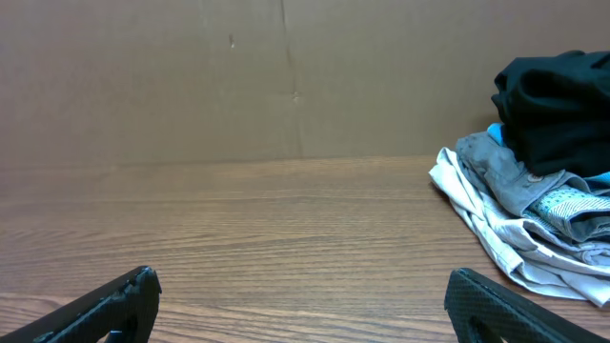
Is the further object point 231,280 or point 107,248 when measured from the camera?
point 107,248

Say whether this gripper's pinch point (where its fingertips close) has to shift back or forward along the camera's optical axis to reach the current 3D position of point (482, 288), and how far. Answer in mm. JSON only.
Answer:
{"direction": "back", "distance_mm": 17}

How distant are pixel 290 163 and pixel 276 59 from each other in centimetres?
20.2

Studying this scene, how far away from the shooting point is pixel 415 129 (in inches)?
22.93

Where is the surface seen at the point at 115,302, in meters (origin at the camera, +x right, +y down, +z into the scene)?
(-0.045, 0.032, 0.074)

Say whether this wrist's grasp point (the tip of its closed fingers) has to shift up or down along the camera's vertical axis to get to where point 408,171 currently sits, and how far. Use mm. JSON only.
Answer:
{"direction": "up", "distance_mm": 33}

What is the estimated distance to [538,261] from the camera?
0.952ft

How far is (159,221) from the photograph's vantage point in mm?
484

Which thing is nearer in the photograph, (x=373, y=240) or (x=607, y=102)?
(x=607, y=102)

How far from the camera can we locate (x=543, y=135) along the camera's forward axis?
311 millimetres

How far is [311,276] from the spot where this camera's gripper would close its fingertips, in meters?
0.265

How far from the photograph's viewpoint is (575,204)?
0.276 meters

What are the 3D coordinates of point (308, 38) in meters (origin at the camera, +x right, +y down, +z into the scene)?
(0.010, -0.228, 0.535)

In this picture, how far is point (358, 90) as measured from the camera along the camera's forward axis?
56.5 cm

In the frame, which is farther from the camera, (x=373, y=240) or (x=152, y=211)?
(x=152, y=211)

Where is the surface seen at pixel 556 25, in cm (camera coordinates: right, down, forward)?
(39.5, -22.6, 47.7)

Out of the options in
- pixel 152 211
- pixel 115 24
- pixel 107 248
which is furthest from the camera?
pixel 115 24

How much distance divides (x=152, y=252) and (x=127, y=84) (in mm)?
382

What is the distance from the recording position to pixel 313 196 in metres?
0.505

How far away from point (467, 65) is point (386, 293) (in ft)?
1.363

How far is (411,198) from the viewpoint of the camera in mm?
467

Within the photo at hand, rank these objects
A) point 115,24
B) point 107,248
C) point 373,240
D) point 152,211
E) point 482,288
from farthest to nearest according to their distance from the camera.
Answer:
point 115,24
point 152,211
point 107,248
point 373,240
point 482,288

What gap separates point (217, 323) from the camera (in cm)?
30.3

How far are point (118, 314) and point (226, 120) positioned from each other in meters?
0.580

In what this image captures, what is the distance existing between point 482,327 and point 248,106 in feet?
1.883

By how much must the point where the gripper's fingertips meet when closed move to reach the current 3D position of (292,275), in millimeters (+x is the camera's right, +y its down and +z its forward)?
(-11, 85, 256)

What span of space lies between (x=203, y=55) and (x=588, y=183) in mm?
582
